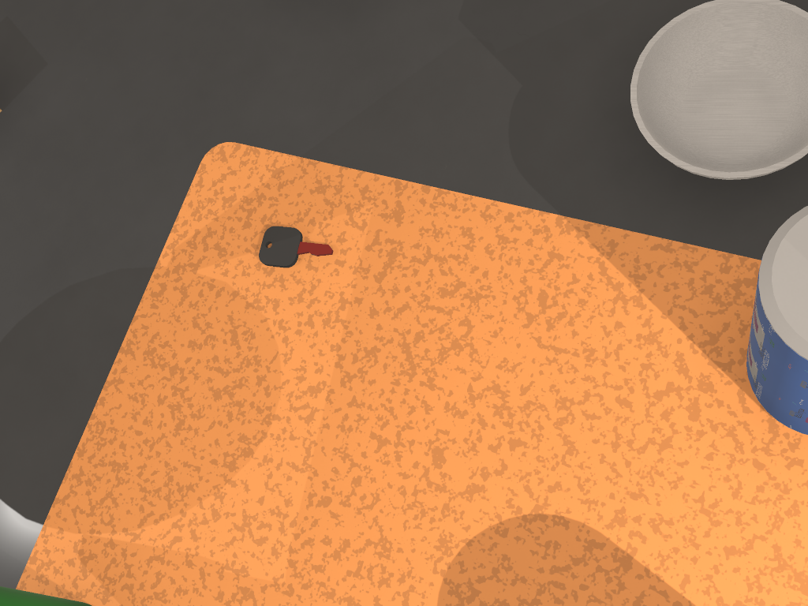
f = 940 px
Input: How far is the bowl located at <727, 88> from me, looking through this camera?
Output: 47.7 centimetres
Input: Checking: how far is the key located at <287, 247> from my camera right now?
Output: 52.6 centimetres
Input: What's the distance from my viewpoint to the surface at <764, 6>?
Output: 45.9 centimetres
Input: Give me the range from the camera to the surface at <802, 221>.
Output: 32.7 centimetres
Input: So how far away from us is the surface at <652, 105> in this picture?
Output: 47.3 centimetres
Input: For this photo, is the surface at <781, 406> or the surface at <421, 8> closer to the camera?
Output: the surface at <781, 406>
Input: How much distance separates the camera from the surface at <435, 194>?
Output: 51.2 centimetres
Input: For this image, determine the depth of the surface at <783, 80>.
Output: 46.8 centimetres
